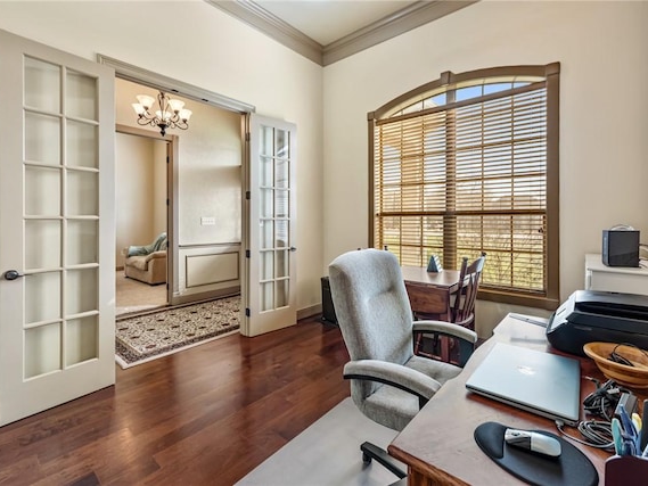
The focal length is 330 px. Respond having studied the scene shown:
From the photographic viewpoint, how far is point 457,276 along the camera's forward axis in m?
2.85

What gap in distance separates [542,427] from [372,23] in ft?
13.6

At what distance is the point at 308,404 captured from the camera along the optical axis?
2.23 m

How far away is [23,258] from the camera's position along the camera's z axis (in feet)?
6.95

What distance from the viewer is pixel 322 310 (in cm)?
410

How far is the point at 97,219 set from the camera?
243 cm

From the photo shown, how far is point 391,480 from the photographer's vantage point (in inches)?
61.2

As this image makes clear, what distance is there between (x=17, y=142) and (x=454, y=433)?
8.85 feet

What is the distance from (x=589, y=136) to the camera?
251 centimetres

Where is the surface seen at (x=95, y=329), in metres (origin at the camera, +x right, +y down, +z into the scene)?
(-1.64, 0.62, 2.46)

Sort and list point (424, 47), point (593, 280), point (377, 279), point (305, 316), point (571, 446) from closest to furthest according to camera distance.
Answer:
point (571, 446), point (377, 279), point (593, 280), point (424, 47), point (305, 316)

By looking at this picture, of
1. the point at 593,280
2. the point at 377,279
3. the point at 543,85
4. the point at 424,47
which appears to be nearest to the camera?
the point at 377,279

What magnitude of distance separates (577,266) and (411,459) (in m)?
2.71

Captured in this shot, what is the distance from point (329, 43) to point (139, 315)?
4178 mm

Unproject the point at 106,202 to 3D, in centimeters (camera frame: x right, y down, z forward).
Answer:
(-156, -29, 246)

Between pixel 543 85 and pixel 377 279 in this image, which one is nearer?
pixel 377 279

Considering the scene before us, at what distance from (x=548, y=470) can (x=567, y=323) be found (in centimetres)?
74

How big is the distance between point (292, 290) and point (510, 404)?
3184mm

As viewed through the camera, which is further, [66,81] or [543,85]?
[543,85]

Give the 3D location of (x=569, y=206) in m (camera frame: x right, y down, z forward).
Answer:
(2.00, -0.30, 2.61)

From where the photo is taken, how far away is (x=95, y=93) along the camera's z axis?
2.42 metres

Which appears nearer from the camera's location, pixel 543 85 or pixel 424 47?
pixel 543 85

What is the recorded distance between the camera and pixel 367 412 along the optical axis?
1396 mm
